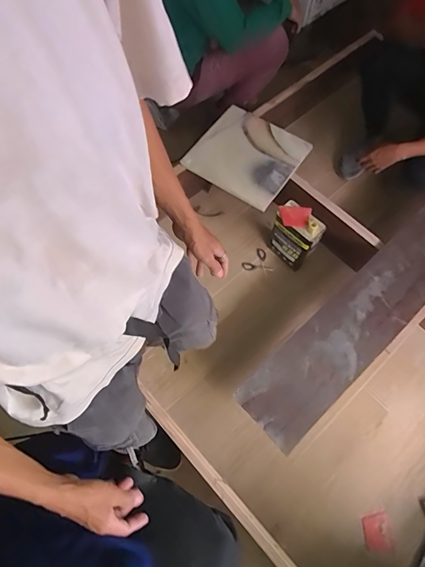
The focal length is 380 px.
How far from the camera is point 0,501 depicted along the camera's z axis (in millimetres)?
575

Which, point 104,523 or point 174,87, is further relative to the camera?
point 104,523

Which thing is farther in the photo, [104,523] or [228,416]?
[228,416]

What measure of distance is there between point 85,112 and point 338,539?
4.494 ft

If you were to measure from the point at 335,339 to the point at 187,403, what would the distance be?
543 mm

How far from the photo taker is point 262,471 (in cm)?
122.7

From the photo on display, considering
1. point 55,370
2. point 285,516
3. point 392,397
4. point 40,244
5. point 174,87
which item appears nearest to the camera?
point 40,244

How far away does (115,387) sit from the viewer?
56.2cm

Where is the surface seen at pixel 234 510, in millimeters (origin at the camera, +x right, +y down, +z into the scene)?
(59, 601, 1009)

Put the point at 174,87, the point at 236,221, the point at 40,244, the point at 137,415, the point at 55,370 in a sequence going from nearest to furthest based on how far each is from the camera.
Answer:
the point at 40,244 < the point at 174,87 < the point at 55,370 < the point at 137,415 < the point at 236,221

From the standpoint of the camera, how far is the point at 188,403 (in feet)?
4.339

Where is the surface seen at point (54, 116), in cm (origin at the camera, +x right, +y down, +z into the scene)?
(-8.7, -9.2, 21.0)

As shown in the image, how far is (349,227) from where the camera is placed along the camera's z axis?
4.678ft

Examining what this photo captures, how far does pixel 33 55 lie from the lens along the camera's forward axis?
0.606 ft

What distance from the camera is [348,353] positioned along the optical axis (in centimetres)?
119.9

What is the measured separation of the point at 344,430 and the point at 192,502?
701 mm

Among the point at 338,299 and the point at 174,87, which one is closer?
the point at 174,87

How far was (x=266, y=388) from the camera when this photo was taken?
3.855 ft

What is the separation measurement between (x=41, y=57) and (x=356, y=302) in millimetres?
1219

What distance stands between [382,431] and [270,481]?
1.448ft

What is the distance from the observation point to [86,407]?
1.693ft

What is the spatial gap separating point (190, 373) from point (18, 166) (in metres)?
1.236

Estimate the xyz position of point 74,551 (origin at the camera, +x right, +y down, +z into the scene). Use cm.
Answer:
(-19.8, 38.5, 54.6)
